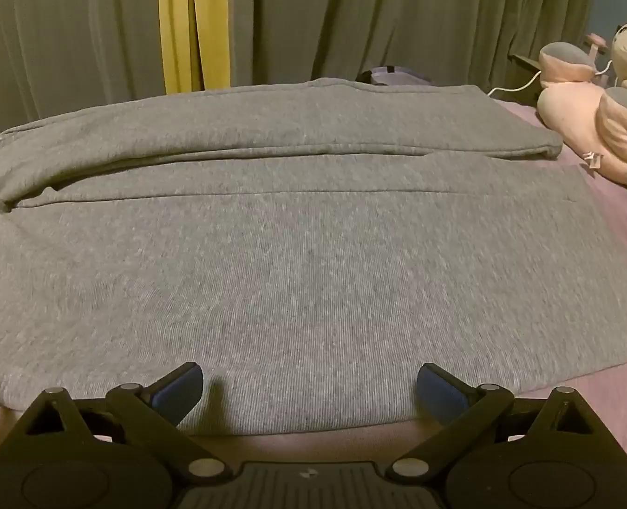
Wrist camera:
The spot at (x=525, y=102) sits 102.2cm from the camera.
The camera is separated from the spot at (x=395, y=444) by 15.4cm.
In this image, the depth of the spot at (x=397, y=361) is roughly 18.9cm.
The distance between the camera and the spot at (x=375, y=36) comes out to 108.3cm.
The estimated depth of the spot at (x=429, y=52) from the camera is 112.3cm.
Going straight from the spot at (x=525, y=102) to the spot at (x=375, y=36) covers 60.7cm.
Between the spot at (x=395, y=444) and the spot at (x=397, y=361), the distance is 5.0cm.
